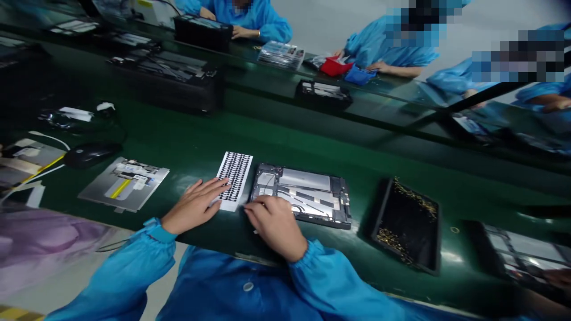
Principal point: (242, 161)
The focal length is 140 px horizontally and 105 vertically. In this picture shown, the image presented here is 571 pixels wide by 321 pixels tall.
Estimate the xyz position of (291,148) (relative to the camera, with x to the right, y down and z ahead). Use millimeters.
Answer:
(157, -55, 455)

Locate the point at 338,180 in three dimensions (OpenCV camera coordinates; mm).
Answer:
(250, 66, 367)

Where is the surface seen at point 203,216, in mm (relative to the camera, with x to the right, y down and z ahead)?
(-73, 134, 257)

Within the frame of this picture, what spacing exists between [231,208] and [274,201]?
98mm

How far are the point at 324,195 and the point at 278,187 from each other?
0.120m

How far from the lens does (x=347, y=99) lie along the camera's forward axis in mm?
588

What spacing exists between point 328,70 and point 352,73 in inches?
4.77

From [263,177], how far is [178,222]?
0.210 meters

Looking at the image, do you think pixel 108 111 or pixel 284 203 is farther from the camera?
pixel 108 111

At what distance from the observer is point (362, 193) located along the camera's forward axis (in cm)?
39.4

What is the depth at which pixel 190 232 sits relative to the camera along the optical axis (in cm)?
27.2

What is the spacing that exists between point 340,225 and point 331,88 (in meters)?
0.708

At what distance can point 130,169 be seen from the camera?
1.070 ft

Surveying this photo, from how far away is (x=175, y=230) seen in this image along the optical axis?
0.231 m

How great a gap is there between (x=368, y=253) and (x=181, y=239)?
405 mm

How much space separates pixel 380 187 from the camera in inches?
15.99

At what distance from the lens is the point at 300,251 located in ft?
0.877

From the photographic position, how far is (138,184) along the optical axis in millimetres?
315

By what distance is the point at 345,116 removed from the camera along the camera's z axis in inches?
22.08
